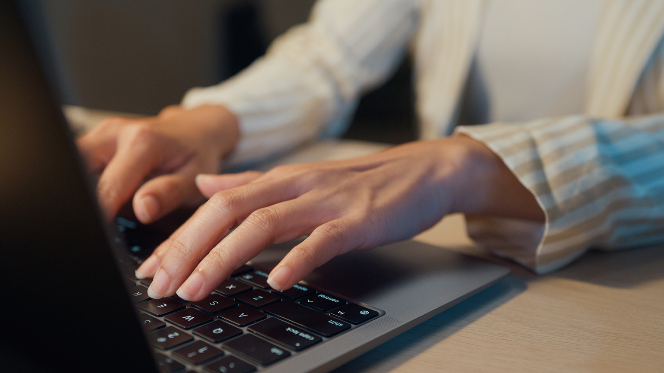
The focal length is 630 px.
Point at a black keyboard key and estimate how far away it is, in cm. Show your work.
Location: (307, 318)
Endpoints: (267, 306), (349, 328)
Size in the image = √((349 - 267)² + (328 - 306)²) = 85 px
True size ≈ 3.6 cm
Depth = focal length · true size / size in the image = 630 · 3.6 / 85 = 26.7 cm
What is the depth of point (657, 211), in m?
0.368
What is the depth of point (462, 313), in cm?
29.7
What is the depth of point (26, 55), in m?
0.182
